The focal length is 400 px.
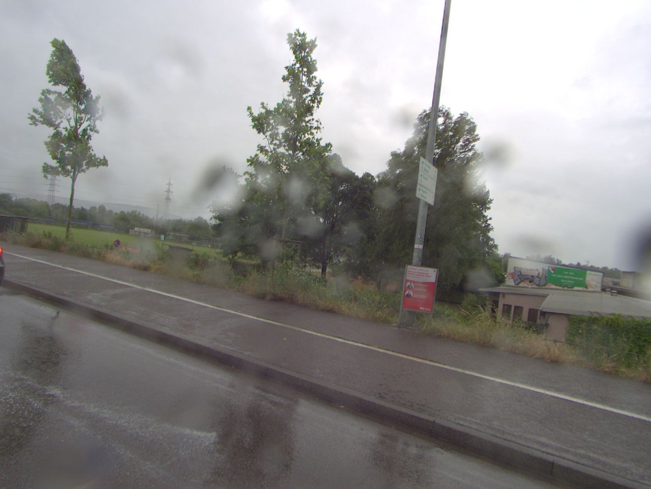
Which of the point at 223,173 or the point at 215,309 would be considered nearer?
the point at 215,309

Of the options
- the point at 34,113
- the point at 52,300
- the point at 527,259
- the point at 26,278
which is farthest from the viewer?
the point at 527,259

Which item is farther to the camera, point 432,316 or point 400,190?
point 400,190

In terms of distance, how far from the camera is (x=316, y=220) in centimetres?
4373

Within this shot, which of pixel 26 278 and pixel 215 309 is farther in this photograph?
pixel 26 278

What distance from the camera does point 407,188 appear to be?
1282 inches

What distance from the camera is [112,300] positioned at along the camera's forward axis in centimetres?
756

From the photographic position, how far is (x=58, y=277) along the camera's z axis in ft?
30.2

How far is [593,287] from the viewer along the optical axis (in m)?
47.9

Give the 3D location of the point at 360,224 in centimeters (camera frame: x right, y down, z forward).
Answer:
(339, -185, 3901)

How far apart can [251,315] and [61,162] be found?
14.0m

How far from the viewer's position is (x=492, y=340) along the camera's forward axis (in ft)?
24.5

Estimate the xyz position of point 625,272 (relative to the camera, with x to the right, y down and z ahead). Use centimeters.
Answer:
(4113, 372, 5587)

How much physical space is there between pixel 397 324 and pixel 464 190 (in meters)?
28.8

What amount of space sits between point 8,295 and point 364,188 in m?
34.6

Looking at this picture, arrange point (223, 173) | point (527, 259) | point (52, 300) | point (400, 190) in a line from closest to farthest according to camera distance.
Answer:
point (52, 300) → point (400, 190) → point (223, 173) → point (527, 259)

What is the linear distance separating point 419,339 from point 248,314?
3.27m

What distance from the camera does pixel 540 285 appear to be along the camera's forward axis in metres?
50.6

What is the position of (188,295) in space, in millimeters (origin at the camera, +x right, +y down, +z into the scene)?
(-3089, 1103, 8988)

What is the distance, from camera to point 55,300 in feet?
23.5

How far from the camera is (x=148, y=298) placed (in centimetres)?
804

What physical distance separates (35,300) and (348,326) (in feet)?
19.0

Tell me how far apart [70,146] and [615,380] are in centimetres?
1918
